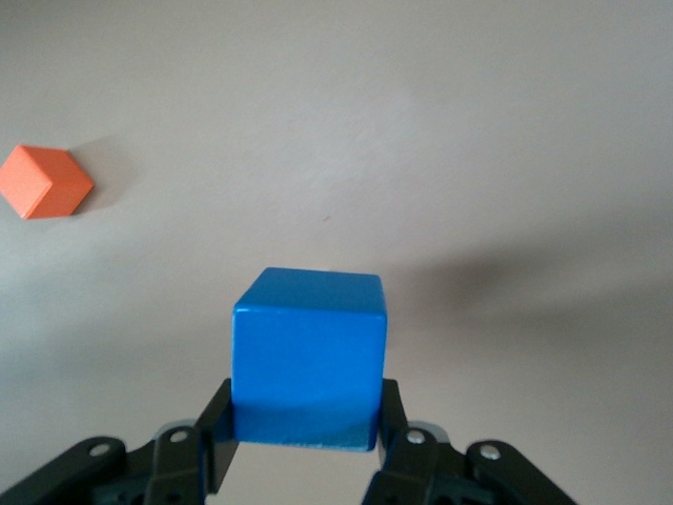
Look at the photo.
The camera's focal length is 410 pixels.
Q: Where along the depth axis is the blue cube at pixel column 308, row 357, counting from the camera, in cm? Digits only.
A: 13.7
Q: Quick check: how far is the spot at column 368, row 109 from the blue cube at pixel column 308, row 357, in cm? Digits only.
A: 25.4
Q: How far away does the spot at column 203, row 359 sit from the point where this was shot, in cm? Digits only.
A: 41.3
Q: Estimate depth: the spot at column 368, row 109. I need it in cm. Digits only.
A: 33.6
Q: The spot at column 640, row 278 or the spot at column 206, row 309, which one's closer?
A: spot at column 640, row 278
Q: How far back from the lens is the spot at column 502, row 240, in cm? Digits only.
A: 32.7
